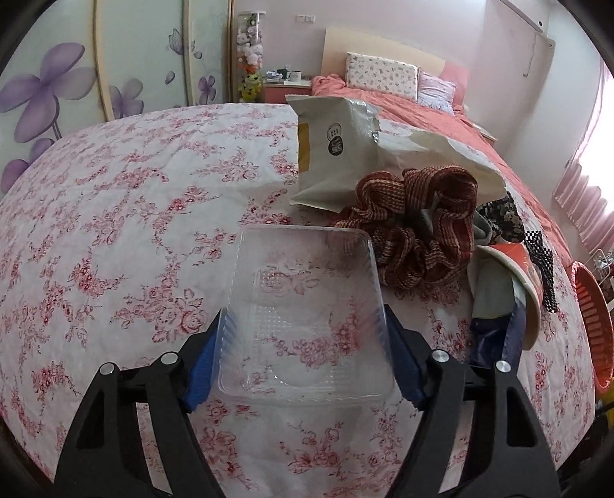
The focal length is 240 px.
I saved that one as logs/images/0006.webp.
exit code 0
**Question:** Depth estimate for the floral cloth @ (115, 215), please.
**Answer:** 16.8 centimeters

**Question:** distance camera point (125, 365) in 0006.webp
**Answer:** 9.5 centimeters

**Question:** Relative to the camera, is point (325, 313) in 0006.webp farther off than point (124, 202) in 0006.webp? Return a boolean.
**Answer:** False

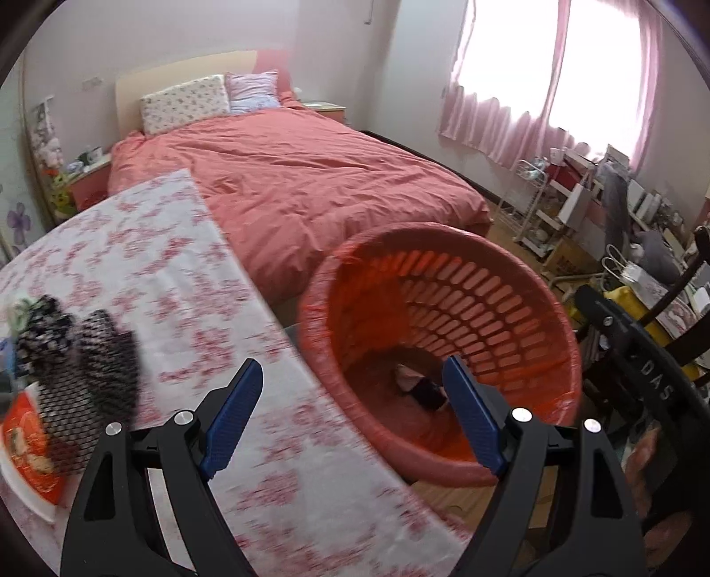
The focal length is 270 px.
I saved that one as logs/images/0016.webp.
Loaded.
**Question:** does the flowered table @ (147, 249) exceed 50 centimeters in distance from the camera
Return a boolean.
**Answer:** False

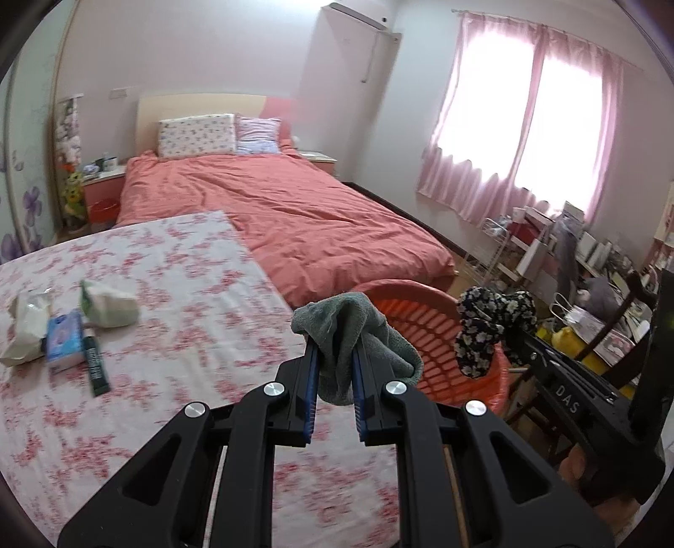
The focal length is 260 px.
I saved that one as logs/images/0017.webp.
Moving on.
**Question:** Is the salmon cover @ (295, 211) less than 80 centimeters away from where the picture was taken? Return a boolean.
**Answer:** False

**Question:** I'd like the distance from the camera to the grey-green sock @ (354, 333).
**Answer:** 10.4 centimeters

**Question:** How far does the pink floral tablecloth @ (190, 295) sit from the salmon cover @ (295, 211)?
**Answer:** 97.6 centimeters

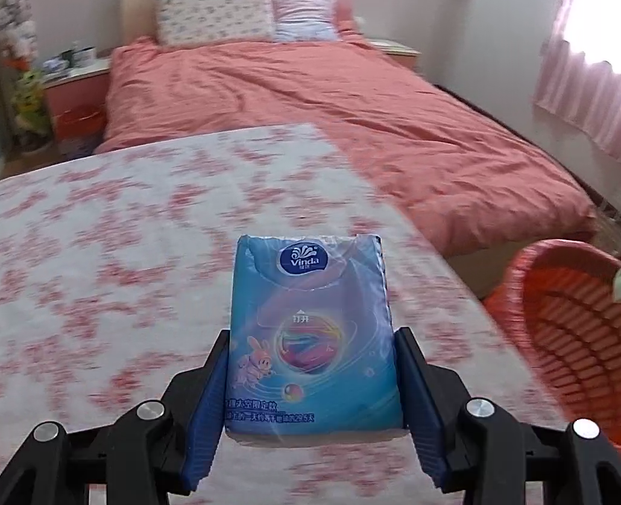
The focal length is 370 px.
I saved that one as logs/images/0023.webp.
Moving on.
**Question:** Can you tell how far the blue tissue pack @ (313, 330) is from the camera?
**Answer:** 10.9 centimeters

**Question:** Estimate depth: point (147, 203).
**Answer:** 33.3 centimeters

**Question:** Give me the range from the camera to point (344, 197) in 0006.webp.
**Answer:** 16.9 centimeters

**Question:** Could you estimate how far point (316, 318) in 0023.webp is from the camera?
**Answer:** 11.1 centimeters

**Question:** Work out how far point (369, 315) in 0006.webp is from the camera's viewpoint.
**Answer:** 11.3 centimeters

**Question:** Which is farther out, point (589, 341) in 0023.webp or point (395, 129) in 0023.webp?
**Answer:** Point (395, 129) in 0023.webp

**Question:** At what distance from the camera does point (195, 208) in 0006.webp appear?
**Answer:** 18.1 centimeters

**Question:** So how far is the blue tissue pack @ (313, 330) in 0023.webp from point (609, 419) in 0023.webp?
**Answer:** 49.2 centimeters

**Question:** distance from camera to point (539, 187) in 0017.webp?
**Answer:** 157.2 centimeters

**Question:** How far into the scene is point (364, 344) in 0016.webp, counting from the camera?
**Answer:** 40.1 centimeters

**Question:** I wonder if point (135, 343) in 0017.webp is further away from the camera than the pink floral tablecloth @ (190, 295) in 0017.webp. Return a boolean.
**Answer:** False

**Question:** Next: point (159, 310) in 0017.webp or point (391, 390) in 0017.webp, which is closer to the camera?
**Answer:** Point (391, 390) in 0017.webp

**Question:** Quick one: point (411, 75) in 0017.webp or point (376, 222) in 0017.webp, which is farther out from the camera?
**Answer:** Point (411, 75) in 0017.webp

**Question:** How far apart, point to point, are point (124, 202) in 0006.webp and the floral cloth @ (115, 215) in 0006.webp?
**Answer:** 1.9 centimeters

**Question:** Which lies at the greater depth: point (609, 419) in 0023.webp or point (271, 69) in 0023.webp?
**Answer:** Point (271, 69) in 0023.webp

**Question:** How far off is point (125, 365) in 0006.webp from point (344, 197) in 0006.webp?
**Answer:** 18.6 centimeters

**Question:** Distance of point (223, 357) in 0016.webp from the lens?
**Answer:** 16.1 centimeters

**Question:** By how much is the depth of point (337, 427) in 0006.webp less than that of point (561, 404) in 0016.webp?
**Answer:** 7.9 centimeters

